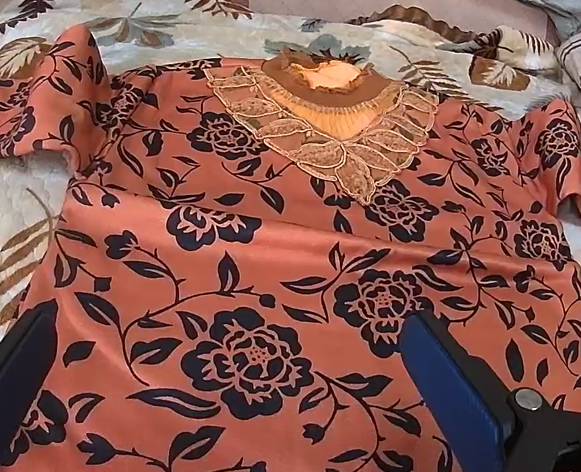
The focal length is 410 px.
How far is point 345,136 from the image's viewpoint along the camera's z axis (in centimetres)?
41.3

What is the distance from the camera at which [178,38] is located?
1.641 ft

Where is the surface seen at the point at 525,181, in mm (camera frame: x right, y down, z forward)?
(283, -56, 422)

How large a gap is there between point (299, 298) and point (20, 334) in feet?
0.682

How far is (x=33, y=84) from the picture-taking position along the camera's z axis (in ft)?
0.978

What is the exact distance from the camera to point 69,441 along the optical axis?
185mm

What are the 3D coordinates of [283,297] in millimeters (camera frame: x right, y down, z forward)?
(-4, 42, 276)

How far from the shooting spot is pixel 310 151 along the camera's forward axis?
1.271 ft

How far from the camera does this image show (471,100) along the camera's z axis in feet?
1.744

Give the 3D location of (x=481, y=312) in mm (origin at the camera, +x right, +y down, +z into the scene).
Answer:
(154, 63, 296)

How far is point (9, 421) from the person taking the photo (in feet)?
0.230

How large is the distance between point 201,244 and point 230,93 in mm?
206

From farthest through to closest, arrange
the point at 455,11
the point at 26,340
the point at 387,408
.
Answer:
1. the point at 455,11
2. the point at 387,408
3. the point at 26,340

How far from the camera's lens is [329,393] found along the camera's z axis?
23.6 cm

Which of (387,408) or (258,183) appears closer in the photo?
(387,408)

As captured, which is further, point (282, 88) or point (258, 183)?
point (282, 88)

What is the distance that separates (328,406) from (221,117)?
29.6cm

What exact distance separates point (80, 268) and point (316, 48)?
0.456 m

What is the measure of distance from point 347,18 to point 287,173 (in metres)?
0.430

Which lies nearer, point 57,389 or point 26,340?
point 26,340

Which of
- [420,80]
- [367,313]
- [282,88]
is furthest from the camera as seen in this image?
[420,80]

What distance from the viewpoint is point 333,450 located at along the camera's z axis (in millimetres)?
214

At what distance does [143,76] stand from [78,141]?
5.76 inches
